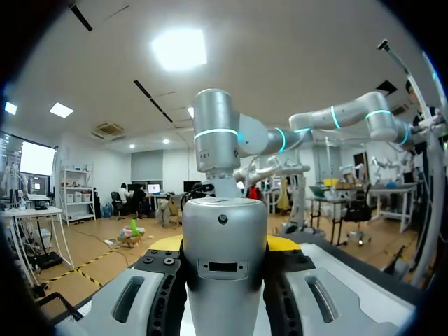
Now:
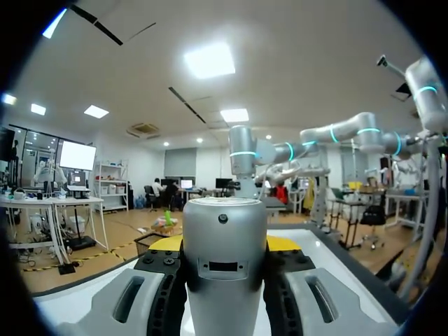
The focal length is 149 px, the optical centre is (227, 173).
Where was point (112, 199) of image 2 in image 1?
[78, 208]
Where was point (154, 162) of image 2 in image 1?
[120, 166]
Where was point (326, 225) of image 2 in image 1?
[307, 226]
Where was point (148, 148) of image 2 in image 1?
[113, 151]
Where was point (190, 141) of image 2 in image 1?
[157, 143]
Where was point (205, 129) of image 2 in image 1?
[172, 128]
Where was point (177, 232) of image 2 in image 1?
[146, 242]
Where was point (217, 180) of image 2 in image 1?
[185, 183]
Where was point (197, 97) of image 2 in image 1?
[163, 92]
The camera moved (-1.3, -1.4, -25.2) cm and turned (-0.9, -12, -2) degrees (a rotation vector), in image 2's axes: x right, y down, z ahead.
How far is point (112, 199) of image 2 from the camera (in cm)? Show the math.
In image 1: (78, 208)
Lens distortion: too large to triangulate
Depth by eye ≈ 359.9 cm
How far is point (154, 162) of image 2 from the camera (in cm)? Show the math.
In image 1: (120, 166)
Lens distortion: too large to triangulate
Depth by eye ≈ 540.8 cm
